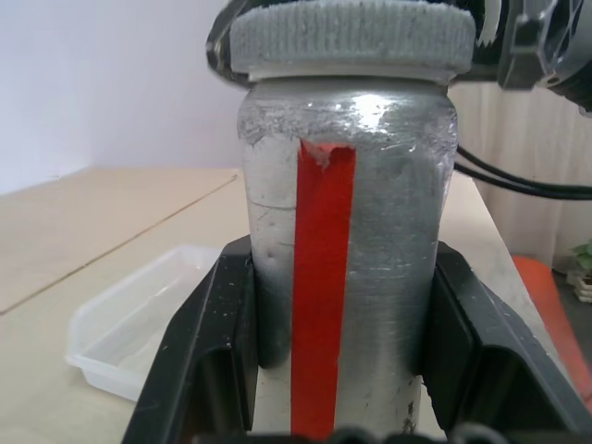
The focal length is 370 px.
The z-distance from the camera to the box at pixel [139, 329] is 22 centimeters.
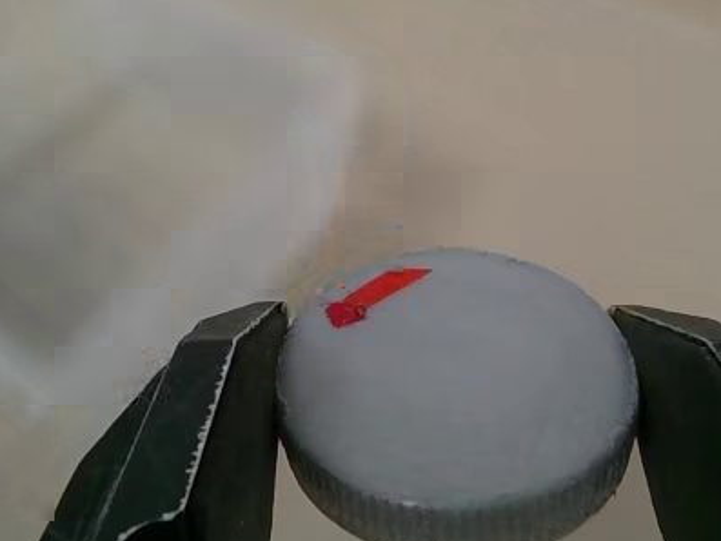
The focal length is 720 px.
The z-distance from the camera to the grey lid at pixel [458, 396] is 8 centimeters.
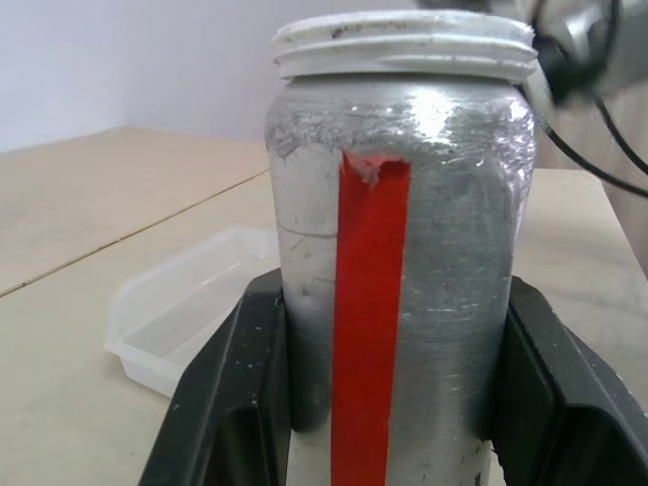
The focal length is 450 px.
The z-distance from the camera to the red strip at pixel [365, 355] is 6 centimeters.
